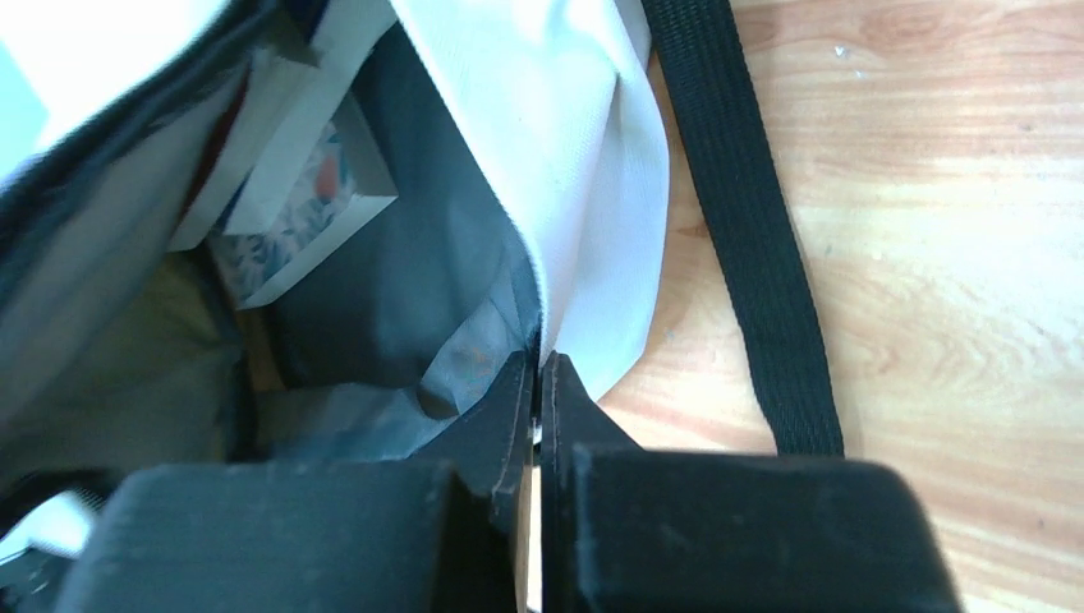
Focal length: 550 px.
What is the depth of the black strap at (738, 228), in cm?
17.4
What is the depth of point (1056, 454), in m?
0.15
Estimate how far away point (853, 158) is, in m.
0.17
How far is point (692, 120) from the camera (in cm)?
18.6
